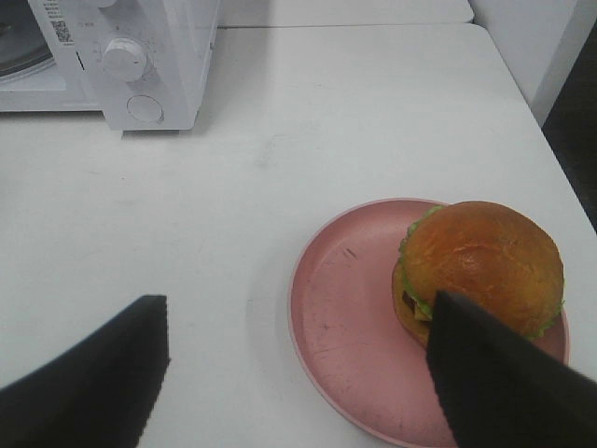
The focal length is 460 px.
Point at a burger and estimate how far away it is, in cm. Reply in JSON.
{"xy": [482, 267], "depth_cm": 29.8}
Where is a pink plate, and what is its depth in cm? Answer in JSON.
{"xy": [340, 327], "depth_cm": 37.3}
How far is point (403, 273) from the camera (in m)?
0.34
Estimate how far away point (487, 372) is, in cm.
9.1
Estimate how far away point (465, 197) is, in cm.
46.7
